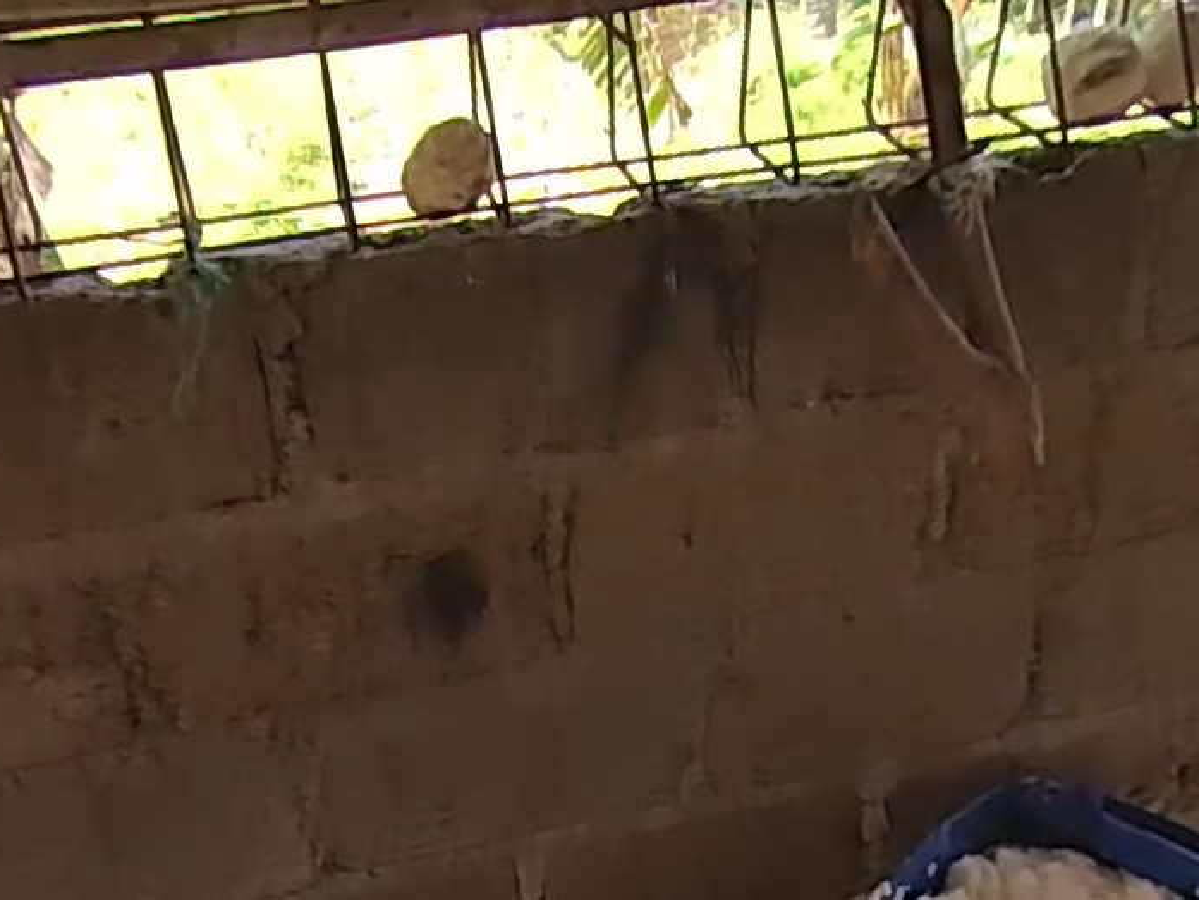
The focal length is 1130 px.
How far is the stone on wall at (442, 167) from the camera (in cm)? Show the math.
Edges: (449, 118), (448, 215)
Physical span ≈ 6.4 cm
Span in the image = sqrt((449 - 448)^2 + (215 - 118)^2) = 97 px
Depth = focal length * physical span / span in the image = 1130 * 6.4 / 97 = 74.6 cm
